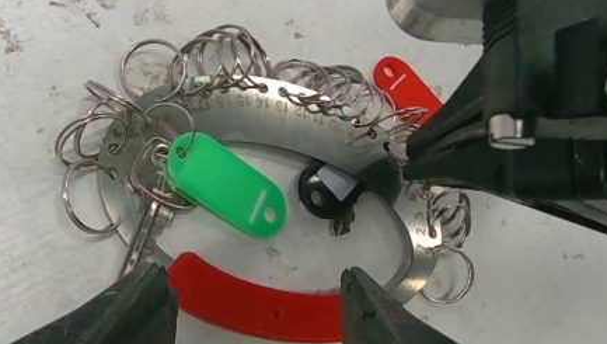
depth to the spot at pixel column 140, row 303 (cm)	11.1
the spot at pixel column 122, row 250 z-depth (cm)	18.9
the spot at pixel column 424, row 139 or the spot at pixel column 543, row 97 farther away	spot at pixel column 424, row 139
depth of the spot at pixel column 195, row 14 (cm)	22.9
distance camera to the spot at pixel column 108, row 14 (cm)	21.2
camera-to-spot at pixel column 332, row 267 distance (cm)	22.5
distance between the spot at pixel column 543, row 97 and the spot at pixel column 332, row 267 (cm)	15.5
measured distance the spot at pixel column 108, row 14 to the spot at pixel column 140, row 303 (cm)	13.4
